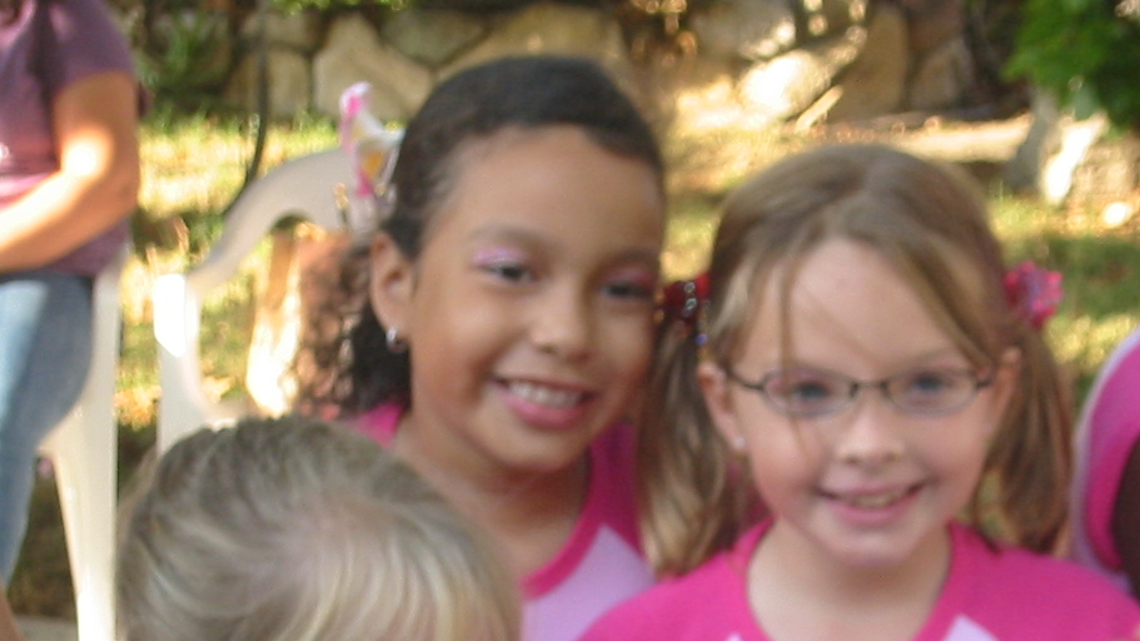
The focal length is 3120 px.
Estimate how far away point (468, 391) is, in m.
1.71
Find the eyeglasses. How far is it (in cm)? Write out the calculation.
Pixel: (846, 391)
Opposite edges: (728, 377), (994, 379)
Size in the image = sqrt((994 - 728)**2 + (379 - 377)**2) = 266 px
Actual size ~ 13.4 cm
Depth = focal length * actual size / size in the image = 3120 * 13.4 / 266 = 157.2 cm
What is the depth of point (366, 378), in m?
1.85
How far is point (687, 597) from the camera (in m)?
1.66
